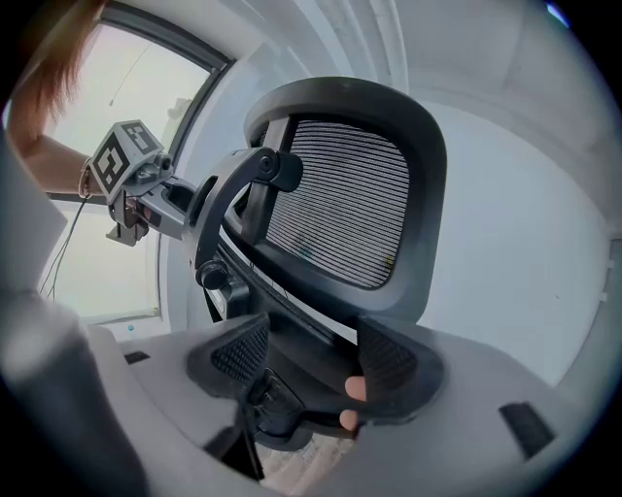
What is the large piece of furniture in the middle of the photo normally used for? Sitting on
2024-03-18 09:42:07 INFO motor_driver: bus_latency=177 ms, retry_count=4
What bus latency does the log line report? The log line reports a bus latency of 177 ms.
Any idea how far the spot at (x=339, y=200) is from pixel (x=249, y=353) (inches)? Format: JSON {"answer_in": 4.6}
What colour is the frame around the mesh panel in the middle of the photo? The frame around the mesh panel is black.
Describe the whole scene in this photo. A wide-angle view shows a black office chair with a mesh panel, set against pale walls, with the gripper's jaws in the foreground. On the left, a person's arm and some long reddish-brown hair are visible near a bright window, beside a device covered in black-and-white square markers. A couple of fingertips also show near the bottom.
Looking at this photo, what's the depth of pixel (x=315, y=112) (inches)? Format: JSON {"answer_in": 4.0}
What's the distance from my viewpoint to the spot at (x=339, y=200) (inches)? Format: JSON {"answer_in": 4.3}
